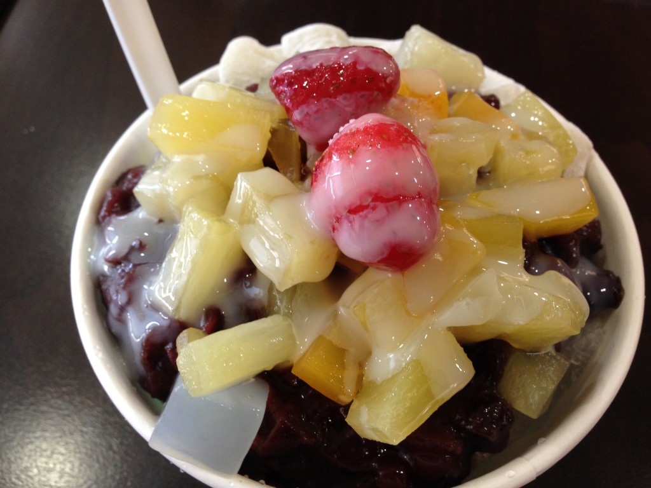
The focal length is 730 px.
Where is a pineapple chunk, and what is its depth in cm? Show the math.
Position in the image: (533, 313)
Edges: (454, 335), (585, 298)
Size in pixels = √((585 - 454)² + (335 - 298)²) = 136 px
Physical size ≈ 2.9 cm
Depth = focal length · physical size / size in pixels = 730 · 2.9 / 136 = 15.6 cm
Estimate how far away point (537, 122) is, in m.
0.197
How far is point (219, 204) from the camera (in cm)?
17.0
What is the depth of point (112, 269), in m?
0.184
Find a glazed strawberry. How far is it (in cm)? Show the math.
Position in the image: (376, 193)
Edges: (356, 119), (397, 270)
Size in pixels = √((397 - 356)² + (270 - 119)²) = 156 px
Physical size ≈ 3.1 cm
Depth = focal length · physical size / size in pixels = 730 · 3.1 / 156 = 14.5 cm
